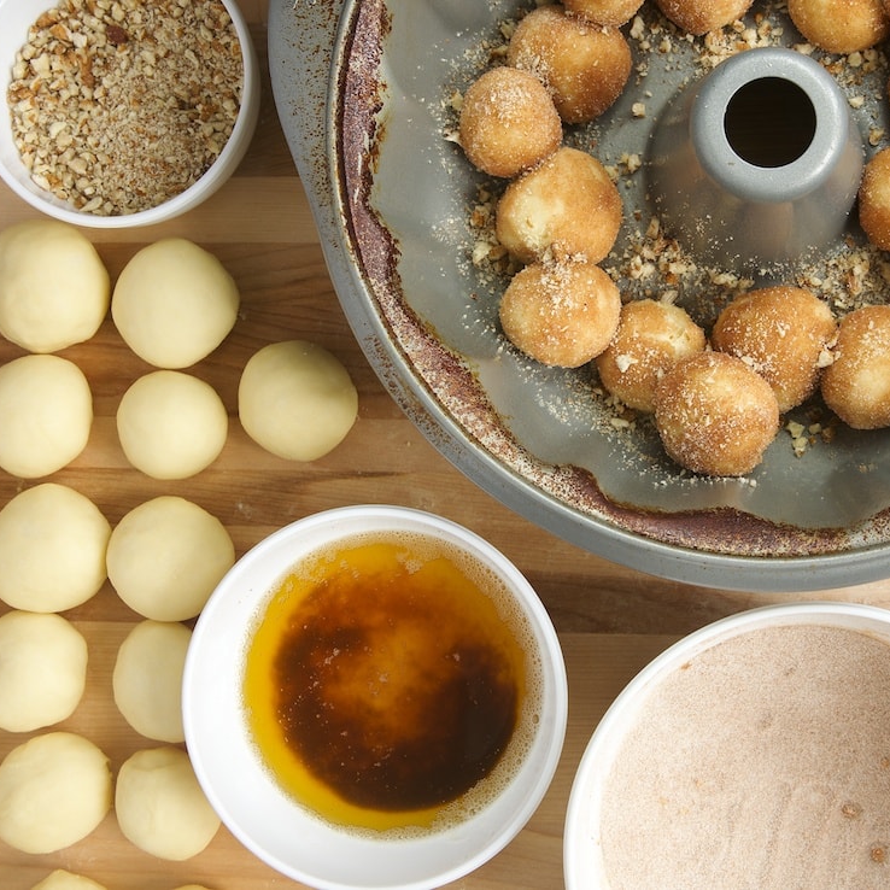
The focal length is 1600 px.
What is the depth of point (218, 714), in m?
0.495
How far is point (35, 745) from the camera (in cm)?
51.2
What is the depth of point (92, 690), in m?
0.521
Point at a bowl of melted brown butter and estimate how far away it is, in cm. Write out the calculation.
Pixel: (375, 698)
Edge pixels: (318, 514), (431, 884)
Span in pixels = sqrt((431 - 318)**2 + (884 - 514)**2) = 387 px
Actual span ~ 12.1 cm
Distance = focal length * actual span / span in pixels = 1600 * 12.1 / 387 = 50.0 cm
